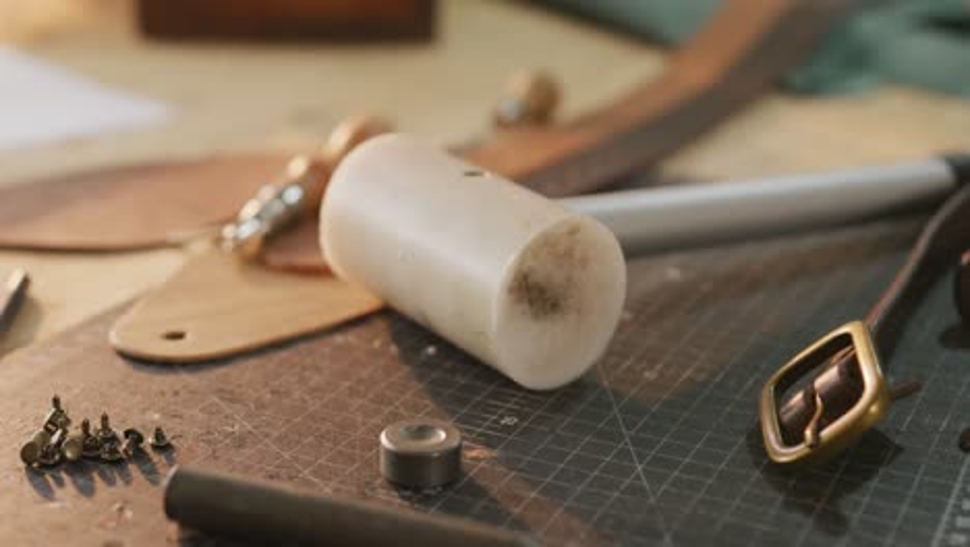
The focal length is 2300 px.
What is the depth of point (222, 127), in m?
1.167
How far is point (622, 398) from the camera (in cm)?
80.5
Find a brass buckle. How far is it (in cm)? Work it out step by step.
Position in the image: (838, 425)
Opposite edges: (776, 463), (871, 336)
Span in the image = sqrt((871 - 776)^2 + (463 - 336)^2) = 159 px
Actual span ≈ 5.0 cm
Distance = focal length * actual span / span in the image = 2300 * 5.0 / 159 = 72.3 cm
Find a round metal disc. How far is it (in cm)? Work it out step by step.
Position in the image: (421, 452)
Opposite edges: (382, 454), (461, 452)
Span in the image = sqrt((461 - 382)^2 + (454 - 452)^2) = 79 px
Actual span ≈ 2.5 cm
Distance = focal length * actual span / span in the image = 2300 * 2.5 / 79 = 72.8 cm
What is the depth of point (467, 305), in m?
0.788
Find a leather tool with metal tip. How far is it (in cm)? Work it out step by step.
Position in the image: (295, 189)
Opposite edges: (229, 251), (374, 117)
Span in the image = sqrt((374 - 229)^2 + (251 - 117)^2) = 197 px
Actual span ≈ 8.2 cm
Distance = focal length * actual span / span in the image = 2300 * 8.2 / 197 = 95.7 cm
